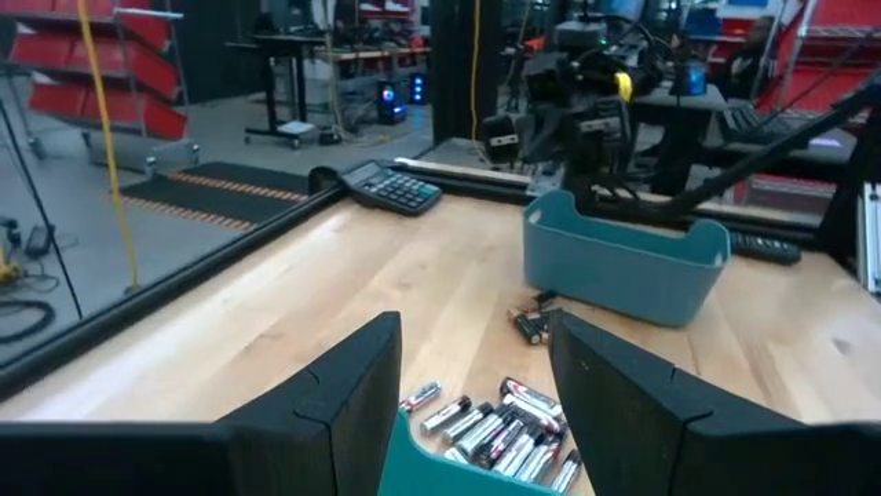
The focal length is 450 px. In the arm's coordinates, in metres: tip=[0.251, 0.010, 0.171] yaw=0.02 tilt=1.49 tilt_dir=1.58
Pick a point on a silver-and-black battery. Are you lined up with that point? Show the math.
Silver-and-black battery: at (460, 427)
Going straight down, the gripper lands: below the image
Error right in the image ≈ 0.010 m
Error up in the image ≈ 0.138 m
Image right, in the arm's axes = (cos(yaw), sin(yaw)) = (cos(0.02), sin(0.02)) = (1.000, 0.020)
Image up, in the arm's axes = (-sin(yaw), cos(yaw)) = (-0.020, 1.000)
Move = error right × image right + error up × image up = 0.010 × (1.000, 0.020) + 0.138 × (-0.020, 1.000) = (0.007, 0.138) m
Goal = tip + move = (0.251, 0.010) + (0.007, 0.138) = (0.258, 0.148) m
Length of the move = √(0.007² + 0.138²) = 0.138 m
Lined up (within 0.02 m)? 0.138 ≥ 0.02, so no
